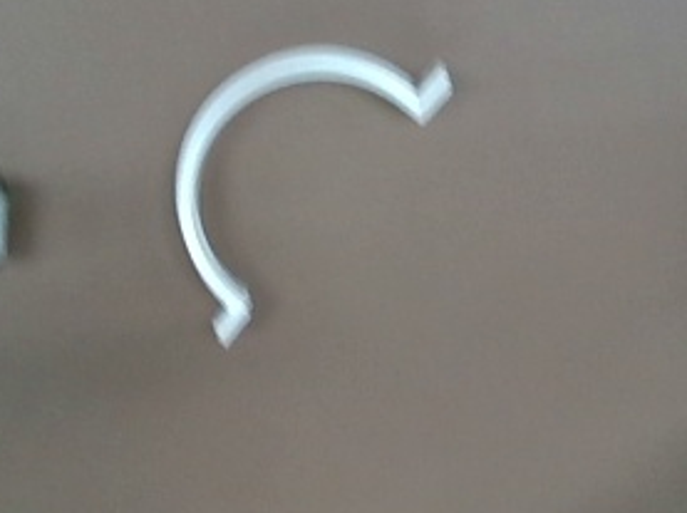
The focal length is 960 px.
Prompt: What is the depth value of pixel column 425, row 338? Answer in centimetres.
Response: 58.0 centimetres

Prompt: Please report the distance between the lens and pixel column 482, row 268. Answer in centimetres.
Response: 56.8 centimetres

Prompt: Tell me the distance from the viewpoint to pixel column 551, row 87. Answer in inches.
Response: 21.2 inches

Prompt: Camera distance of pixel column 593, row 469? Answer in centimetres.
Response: 60.4 centimetres

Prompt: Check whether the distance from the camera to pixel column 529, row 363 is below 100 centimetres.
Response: yes

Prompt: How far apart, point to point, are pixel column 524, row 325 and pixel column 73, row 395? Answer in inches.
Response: 10.9 inches

